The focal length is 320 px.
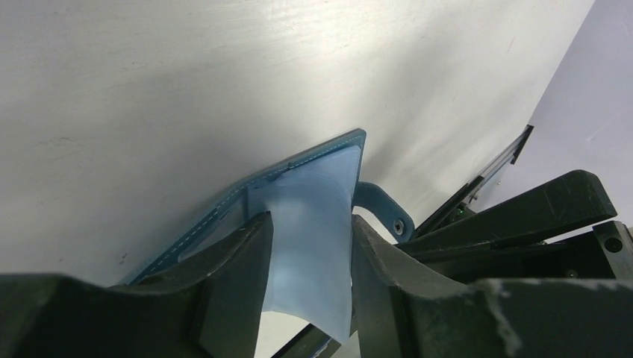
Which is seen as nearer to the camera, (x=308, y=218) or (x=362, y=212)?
(x=308, y=218)

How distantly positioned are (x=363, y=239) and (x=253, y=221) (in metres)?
0.046

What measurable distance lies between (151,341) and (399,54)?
0.569ft

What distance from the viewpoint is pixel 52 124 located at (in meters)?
0.081

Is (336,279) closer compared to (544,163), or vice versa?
(336,279)

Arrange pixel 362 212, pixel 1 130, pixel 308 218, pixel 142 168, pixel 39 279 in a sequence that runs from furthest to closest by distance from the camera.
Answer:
pixel 362 212
pixel 308 218
pixel 142 168
pixel 1 130
pixel 39 279

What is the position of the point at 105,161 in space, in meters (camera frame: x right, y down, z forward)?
(-0.063, -0.006, 0.094)

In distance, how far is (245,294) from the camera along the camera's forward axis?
0.093 m

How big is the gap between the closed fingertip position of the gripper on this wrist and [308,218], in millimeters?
11

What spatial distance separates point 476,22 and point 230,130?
19.9 centimetres

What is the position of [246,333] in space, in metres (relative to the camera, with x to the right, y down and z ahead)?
(-0.022, 0.045, 0.097)

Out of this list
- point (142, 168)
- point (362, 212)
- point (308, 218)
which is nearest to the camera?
point (142, 168)

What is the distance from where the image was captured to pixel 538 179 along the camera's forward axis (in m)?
0.674

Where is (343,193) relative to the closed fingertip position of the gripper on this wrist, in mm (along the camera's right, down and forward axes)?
(17, -11, 27)

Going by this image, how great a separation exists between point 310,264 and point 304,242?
0.040 ft

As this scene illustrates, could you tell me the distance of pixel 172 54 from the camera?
0.092 metres

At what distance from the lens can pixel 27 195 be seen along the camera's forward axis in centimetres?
8.4

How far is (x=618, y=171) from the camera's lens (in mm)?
568

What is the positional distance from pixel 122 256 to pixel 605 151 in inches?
29.08

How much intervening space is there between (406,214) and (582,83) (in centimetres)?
56.4

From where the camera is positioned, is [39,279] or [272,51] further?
[272,51]

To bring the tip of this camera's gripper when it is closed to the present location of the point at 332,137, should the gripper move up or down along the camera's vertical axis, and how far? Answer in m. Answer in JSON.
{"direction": "up", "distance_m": 0.040}

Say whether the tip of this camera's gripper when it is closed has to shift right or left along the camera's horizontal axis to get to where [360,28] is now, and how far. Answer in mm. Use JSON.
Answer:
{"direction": "right", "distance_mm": 22}

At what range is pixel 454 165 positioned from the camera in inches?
15.07

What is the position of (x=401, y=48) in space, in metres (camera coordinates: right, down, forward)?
(0.043, -0.073, 0.174)

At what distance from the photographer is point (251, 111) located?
0.124 m

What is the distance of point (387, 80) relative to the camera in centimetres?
18.1
